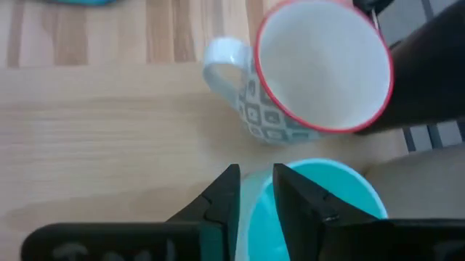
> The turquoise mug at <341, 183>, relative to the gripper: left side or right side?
right
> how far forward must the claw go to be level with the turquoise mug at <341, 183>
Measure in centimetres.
2.9
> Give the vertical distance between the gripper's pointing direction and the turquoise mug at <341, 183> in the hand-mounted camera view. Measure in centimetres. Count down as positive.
2.5
